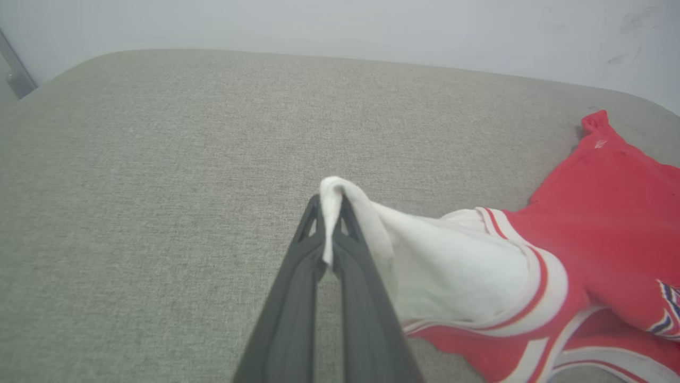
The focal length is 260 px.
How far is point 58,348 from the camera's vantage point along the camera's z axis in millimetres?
129

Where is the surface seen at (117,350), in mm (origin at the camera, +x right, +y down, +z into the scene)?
(-119, 90, 133)

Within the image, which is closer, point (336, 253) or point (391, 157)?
point (336, 253)

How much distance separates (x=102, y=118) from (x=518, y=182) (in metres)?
0.405

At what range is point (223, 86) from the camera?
30.5 centimetres

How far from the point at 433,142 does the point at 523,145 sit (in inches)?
4.12

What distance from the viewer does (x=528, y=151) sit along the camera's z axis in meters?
0.268

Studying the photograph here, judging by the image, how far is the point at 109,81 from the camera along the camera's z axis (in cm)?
30.9

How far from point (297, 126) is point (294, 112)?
2.6cm

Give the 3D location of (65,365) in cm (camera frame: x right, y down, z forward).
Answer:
(-14.4, 9.6, 12.6)

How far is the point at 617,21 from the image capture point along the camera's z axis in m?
0.549

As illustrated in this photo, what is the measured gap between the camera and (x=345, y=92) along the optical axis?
0.318 metres

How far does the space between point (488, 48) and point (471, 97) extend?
357 mm

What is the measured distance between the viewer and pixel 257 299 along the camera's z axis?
0.156 meters

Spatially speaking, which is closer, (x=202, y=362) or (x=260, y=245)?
(x=202, y=362)

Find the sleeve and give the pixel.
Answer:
[451,266]

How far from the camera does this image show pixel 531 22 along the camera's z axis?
55.2cm

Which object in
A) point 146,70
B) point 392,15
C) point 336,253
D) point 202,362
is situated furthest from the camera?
point 392,15
